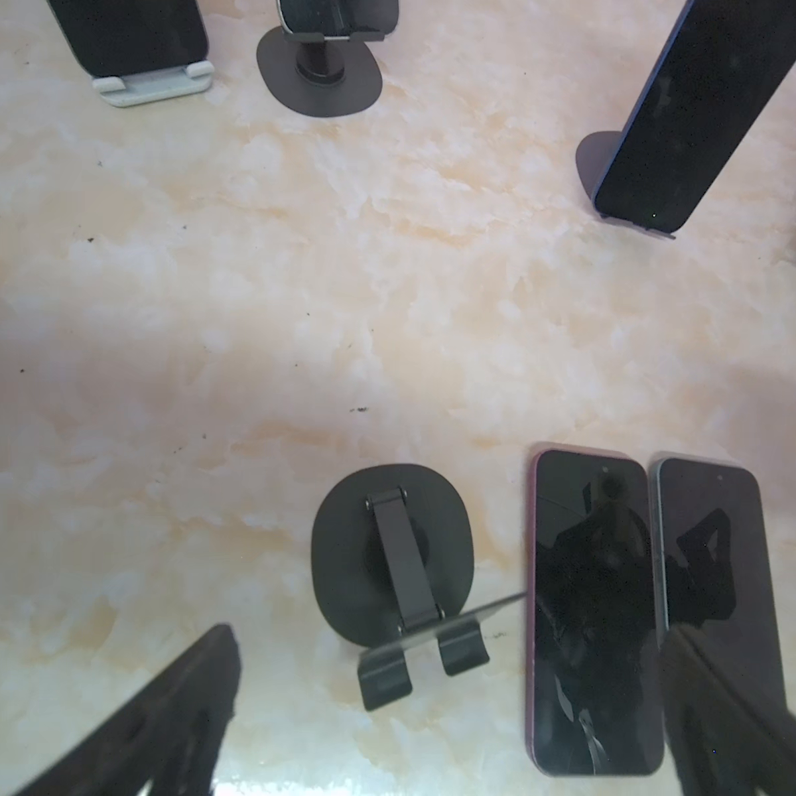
To reach the round dark stand at (320,75), which way would the white stand at (178,81) need to slide across the image, right or left?
right
Would advancing the gripper 20cm along its pointing direction leave the fingertips short of the point level with the round dark stand at (320,75)?
Yes.
